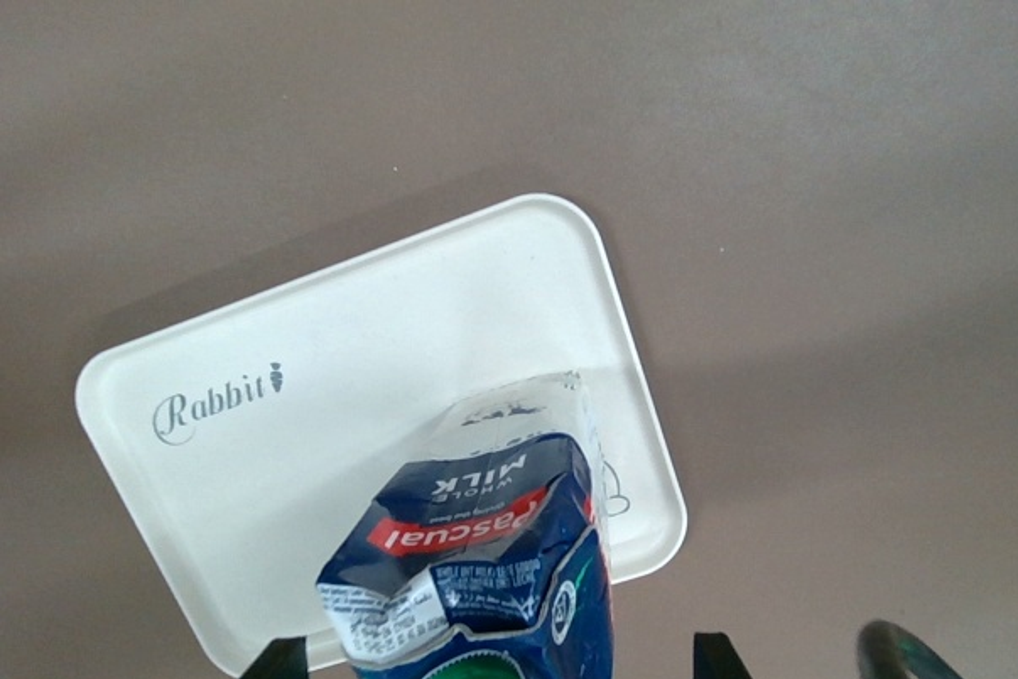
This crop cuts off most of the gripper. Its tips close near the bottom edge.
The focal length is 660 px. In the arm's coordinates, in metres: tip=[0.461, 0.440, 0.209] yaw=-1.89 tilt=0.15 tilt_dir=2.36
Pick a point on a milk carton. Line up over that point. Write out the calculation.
Milk carton: at (480, 573)
Spot straight below the gripper: (501, 645)
Offset right in the image: about -0.004 m
Offset up in the image: about 0.025 m
Image right, in the arm's axes = (cos(yaw), sin(yaw)) = (cos(-1.89), sin(-1.89)) = (-0.314, -0.949)
Image up, in the arm's axes = (-sin(yaw), cos(yaw)) = (0.949, -0.314)
Move = offset right * image right + offset up * image up = -0.004 * (-0.314, -0.949) + 0.025 * (0.949, -0.314) = (0.025, -0.004) m
Goal = tip + move = (0.461, 0.440) + (0.025, -0.004) = (0.486, 0.436) m
Length of the move = sqrt(0.025^2 + (-0.004)^2) = 0.025 m
Lined up before the move (within 0.02 m)? 0.025 >= 0.02, so no
